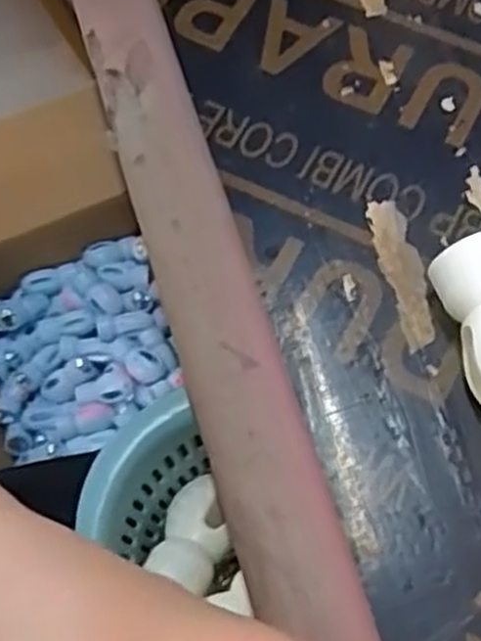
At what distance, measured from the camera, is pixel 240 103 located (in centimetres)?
31.2

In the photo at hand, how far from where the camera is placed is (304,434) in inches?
10.21

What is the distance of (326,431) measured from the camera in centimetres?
26.0

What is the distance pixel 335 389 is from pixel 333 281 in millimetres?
41

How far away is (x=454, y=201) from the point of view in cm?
28.6

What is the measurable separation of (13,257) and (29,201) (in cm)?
7.7

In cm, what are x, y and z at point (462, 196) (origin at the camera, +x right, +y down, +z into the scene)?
(8.4, -4.7, 28.6)

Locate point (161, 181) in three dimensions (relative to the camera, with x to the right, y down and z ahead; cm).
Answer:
(-2.7, -5.0, 29.3)

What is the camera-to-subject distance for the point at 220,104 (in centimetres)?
31.3

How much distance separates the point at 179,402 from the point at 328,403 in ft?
0.345

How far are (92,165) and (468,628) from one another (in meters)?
0.805

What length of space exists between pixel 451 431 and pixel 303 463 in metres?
0.051

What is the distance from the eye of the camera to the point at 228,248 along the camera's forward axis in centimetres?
28.8

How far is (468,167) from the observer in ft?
0.954

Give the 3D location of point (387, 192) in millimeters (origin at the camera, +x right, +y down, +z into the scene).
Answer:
(56, -48, 291)

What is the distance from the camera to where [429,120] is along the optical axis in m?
0.302

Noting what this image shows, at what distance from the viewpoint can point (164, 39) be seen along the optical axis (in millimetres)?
325

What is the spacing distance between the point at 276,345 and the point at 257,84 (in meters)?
0.111
